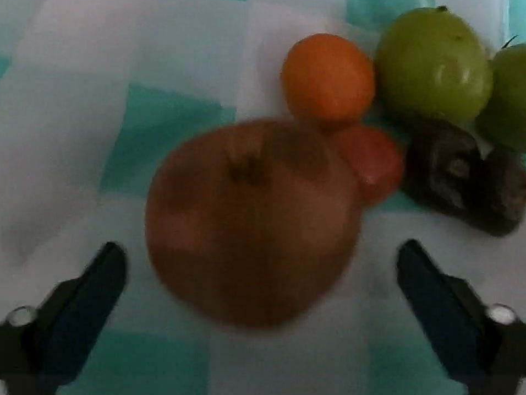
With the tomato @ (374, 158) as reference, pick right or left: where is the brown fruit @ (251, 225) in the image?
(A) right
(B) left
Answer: B
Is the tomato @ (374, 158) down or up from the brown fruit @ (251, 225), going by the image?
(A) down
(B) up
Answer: B
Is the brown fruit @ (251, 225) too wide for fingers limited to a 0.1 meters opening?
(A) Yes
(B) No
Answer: B
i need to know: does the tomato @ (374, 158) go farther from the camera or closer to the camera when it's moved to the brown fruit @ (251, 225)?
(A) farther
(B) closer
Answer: B
